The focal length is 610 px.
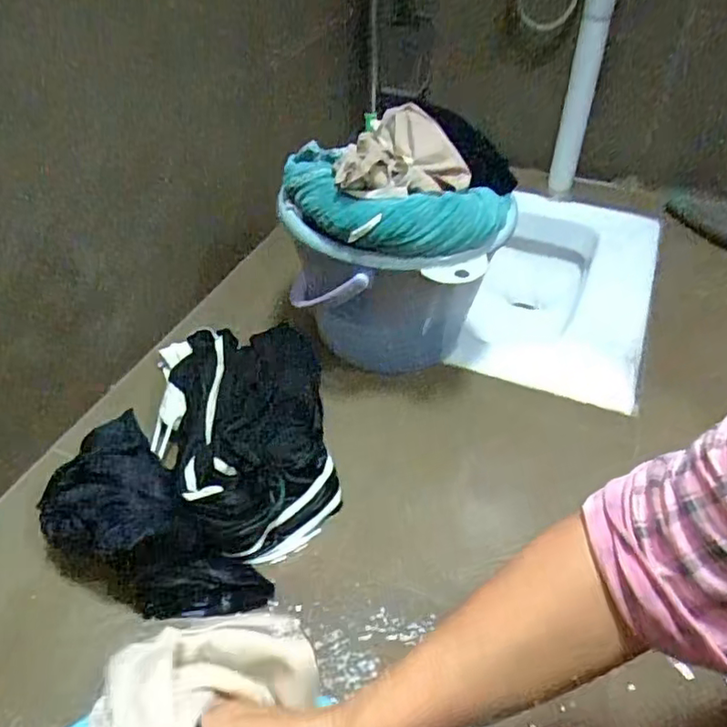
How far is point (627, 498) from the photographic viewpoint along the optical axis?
1.135 feet

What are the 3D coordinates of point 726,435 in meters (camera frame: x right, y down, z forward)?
(0.180, 0.036, 0.305)

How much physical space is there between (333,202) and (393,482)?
369mm

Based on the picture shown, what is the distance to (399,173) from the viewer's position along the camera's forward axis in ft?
2.262

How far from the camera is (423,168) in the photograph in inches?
27.47

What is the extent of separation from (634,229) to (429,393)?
2.008 feet

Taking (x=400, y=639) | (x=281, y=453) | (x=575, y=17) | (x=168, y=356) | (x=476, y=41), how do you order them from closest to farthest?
(x=400, y=639) → (x=281, y=453) → (x=168, y=356) → (x=476, y=41) → (x=575, y=17)

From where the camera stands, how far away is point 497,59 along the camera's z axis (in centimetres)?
105.4

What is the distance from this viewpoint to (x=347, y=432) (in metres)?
0.821

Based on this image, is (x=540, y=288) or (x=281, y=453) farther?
(x=540, y=288)

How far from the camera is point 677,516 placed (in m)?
0.312

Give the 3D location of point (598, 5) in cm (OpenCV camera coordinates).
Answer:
(38.4, -58.7, 100.6)

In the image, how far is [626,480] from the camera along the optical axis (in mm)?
357

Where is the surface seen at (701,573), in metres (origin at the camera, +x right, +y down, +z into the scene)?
(0.167, 0.103, 0.303)

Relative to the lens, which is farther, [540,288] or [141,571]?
[540,288]

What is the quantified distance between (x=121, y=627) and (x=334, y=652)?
245 millimetres

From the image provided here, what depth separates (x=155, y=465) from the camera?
0.696 metres

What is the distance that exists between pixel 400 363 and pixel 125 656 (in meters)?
0.542

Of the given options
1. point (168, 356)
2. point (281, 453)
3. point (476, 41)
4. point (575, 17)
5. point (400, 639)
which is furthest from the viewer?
point (575, 17)

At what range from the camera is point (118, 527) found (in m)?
0.640

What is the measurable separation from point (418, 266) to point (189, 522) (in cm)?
37.4

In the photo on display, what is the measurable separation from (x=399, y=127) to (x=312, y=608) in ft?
1.766

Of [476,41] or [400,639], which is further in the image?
[476,41]
